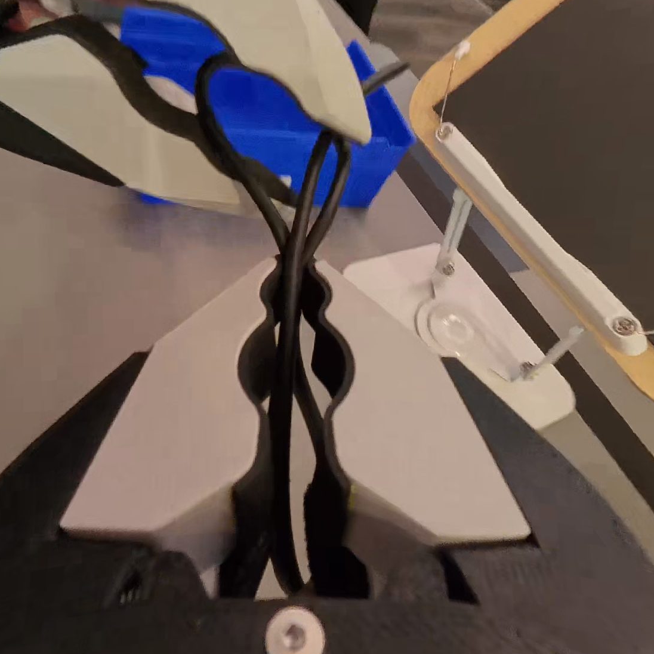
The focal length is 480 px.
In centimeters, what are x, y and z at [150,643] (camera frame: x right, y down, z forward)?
(-1.8, 3.2, 4.9)

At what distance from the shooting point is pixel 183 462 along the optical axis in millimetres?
72

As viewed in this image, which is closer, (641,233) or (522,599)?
(522,599)

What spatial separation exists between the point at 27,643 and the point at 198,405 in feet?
0.129

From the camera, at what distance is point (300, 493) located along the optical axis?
0.367 m

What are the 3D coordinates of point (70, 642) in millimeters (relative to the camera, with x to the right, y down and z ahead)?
(-27, 32, 48)

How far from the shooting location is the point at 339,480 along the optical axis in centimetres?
7.2

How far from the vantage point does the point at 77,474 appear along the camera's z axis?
2.72 inches

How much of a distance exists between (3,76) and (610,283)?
0.336 m

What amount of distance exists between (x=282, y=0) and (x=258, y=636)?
124 millimetres

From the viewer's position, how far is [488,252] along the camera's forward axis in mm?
600

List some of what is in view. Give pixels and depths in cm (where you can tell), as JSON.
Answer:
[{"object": "blue bin", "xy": [376, 159], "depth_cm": 51.2}, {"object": "black cable", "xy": [286, 419]}]

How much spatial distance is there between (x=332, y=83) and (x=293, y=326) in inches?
2.55

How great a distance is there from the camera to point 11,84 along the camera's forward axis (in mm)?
116

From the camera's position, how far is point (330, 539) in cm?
35.0

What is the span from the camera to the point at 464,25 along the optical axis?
9.711 ft
